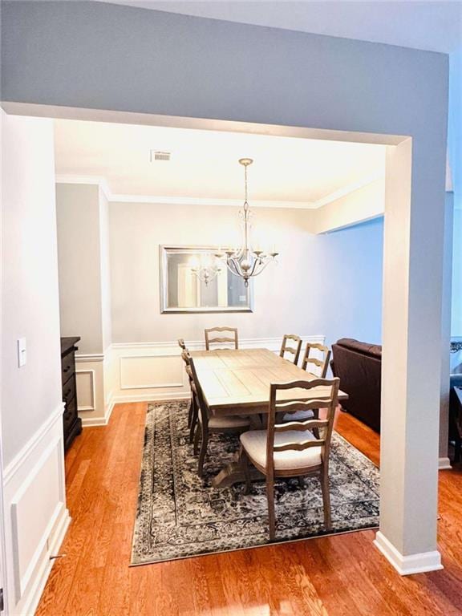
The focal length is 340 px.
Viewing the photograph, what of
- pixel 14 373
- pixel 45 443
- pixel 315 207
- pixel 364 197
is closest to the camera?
pixel 14 373

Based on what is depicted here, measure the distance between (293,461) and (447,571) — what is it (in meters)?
0.94

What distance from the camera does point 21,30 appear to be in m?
1.34

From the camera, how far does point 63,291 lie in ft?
12.1

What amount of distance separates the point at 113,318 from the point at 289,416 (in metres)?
2.71

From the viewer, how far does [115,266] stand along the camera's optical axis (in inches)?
175

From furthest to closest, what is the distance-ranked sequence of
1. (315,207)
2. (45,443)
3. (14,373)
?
(315,207) → (45,443) → (14,373)

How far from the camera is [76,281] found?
3717 mm

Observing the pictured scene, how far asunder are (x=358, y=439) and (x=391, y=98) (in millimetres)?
2960

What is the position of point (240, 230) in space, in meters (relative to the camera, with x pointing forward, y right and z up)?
(4.81, 0.13, 1.11)

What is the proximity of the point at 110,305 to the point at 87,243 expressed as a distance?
3.24ft

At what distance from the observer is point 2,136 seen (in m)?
1.43

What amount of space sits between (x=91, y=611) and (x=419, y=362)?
200 cm

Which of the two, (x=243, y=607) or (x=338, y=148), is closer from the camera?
(x=243, y=607)

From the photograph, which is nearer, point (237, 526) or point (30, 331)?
point (30, 331)

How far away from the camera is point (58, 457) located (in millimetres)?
2113

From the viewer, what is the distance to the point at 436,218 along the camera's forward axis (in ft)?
5.69

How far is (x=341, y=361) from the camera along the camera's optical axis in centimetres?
401

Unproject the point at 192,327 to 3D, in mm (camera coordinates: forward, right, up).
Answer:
(4688, -531, -274)

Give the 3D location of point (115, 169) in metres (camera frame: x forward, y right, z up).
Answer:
(3.49, -1.19, 1.44)

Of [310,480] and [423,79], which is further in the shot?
[310,480]

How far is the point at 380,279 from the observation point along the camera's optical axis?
5.41 m

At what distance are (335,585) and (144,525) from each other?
1.17 meters
